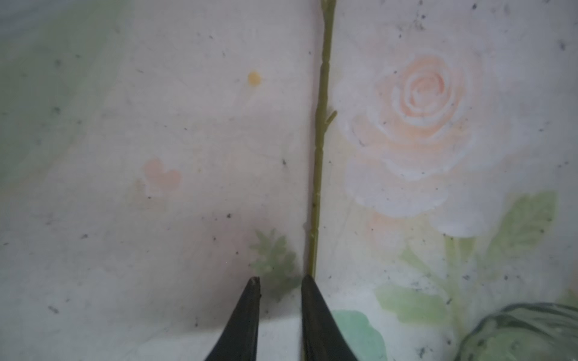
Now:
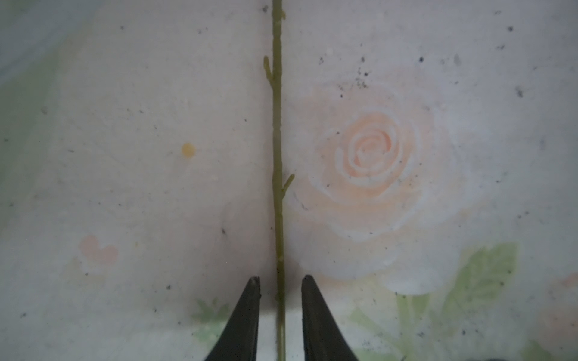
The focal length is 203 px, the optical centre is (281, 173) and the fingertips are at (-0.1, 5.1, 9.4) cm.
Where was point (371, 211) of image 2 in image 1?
[423, 151]
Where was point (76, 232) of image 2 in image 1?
[141, 154]
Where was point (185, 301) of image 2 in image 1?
[244, 231]
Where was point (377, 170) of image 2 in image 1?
[430, 111]
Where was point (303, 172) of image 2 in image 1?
[362, 108]
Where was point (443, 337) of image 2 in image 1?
[487, 282]
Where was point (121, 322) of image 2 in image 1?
[181, 248]
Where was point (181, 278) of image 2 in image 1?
[241, 207]
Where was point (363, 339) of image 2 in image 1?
[412, 279]
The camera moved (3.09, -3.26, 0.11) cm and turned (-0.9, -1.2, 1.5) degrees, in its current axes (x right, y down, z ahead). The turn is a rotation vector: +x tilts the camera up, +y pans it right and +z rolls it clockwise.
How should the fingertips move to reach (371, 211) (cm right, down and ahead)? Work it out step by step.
Same point in image 1: (423, 151)
Lens distortion: small
Without the rotation = (423, 151) rotated by (0.9, 1.2, -1.5) degrees = (429, 144)
Shift in y = 144 - 211 = -67 px
Pixels from centre = 144 - 173 = -29 px
Depth = (focal length * move down - pixels from centre * move ahead) / shift = (203 * (-3.26) - (-29) * 0.11) / (-67) = (-661.78 - (-3.19)) / (-67) = -658.59 / (-67) = 9.8 cm
Right of the camera: about 4.3 cm
Down from the camera: about 1.7 cm
From the fingertips = (right, down, depth) - fingertips = (4.3, 1.7, 9.8) - (-0.1, 5.1, 9.4) = (4.4, -3.4, 0.4) cm
Between the fingers? no
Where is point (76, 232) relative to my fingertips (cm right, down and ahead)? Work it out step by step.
Same point in image 1: (141, 154)
Lens distortion: small
Without the rotation = (141, 154) rotated by (0.9, 1.2, -1.5) degrees = (147, 155)
Shift in y = 155 - 232 = -77 px
Pixels from centre = 155 - 173 = -18 px
Depth = (focal length * move down - pixels from centre * move ahead) / shift = (203 * (-3.26) - (-18) * 0.11) / (-77) = (-661.78 - (-1.98)) / (-77) = -659.8 / (-77) = 8.6 cm
Right of the camera = (x - centre x) * depth / focal length = (76 - 281) * 8.6 / 203 = -8.7 cm
Down from the camera = (y - centre y) * depth / focal length = (232 - 173) * 8.6 / 203 = 2.5 cm
From the fingertips = (right, down, depth) - fingertips = (-8.7, 2.5, 8.6) - (-0.1, 5.1, 9.4) = (-8.6, -2.6, -0.8) cm
Between the fingers? no
